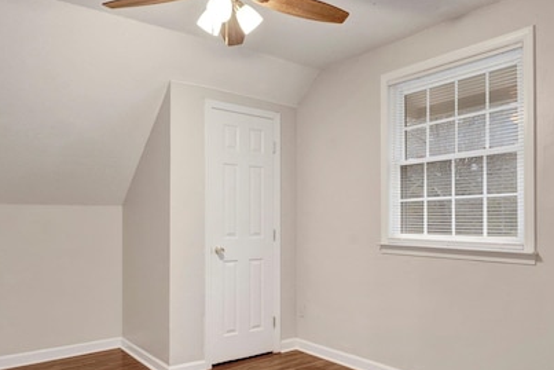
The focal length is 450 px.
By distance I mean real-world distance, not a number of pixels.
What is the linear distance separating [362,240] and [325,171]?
739mm

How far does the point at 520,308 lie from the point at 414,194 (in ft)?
3.55

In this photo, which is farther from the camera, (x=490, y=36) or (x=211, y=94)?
(x=211, y=94)

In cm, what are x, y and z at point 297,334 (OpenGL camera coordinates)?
(20, -143, -417)

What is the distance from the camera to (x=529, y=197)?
8.39ft

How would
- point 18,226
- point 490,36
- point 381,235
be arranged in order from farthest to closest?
1. point 18,226
2. point 381,235
3. point 490,36

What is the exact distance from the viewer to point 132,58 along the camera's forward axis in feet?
11.1

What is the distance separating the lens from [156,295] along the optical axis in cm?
374

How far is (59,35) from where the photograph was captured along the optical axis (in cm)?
307

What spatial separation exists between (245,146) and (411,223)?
1.58 meters

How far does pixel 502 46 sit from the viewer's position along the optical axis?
2752 mm

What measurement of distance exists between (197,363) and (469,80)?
2934 millimetres

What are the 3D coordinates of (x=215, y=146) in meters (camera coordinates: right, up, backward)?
(-0.50, 0.31, -3.81)

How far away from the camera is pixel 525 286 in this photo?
255cm

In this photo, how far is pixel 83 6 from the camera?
298cm

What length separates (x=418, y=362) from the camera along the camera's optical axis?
3.08m

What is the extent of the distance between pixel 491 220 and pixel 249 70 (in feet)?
7.31

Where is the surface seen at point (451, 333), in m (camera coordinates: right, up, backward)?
(1.18, -1.00, -2.89)

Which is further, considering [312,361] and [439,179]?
[312,361]

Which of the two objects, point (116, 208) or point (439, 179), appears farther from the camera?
point (116, 208)

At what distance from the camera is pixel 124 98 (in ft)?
11.8

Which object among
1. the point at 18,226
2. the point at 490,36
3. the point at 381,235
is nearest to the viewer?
the point at 490,36

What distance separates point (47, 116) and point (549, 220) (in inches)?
137
